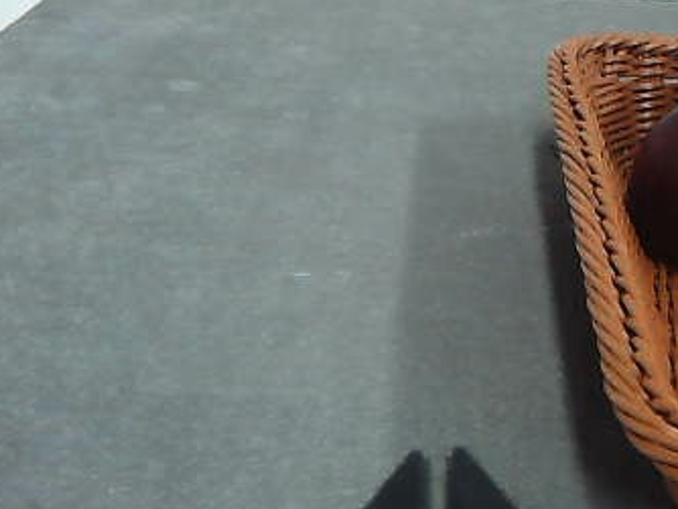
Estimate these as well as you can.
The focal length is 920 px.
The z-distance from the camera to the wicker basket at (628, 357) is 22.6 cm.
The distance between the lens and point (264, 76) is 54.4 cm.
Looking at point (232, 177) and point (307, 325), the camera sits closer to point (307, 325).
In this photo, of point (394, 361) and point (492, 120), the one closer to the camera is point (394, 361).
Between the wicker basket at (628, 357) and point (404, 272), the distance is 15.0 cm.
